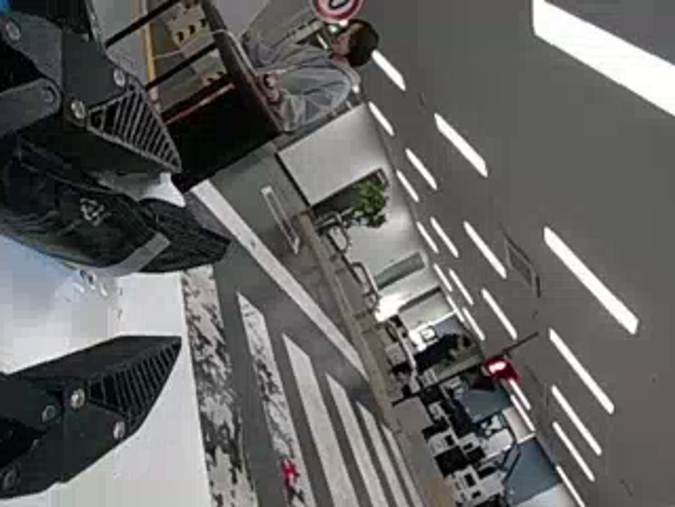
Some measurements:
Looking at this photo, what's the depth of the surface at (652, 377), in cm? roughly 416.5 cm
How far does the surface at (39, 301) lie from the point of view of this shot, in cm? roughly 43.1 cm
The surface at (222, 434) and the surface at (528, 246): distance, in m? roughly 4.467 m
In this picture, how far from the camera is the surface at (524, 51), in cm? roughly 346.1 cm
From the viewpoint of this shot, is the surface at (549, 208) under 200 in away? yes
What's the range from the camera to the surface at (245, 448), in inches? roughly 90.5 in
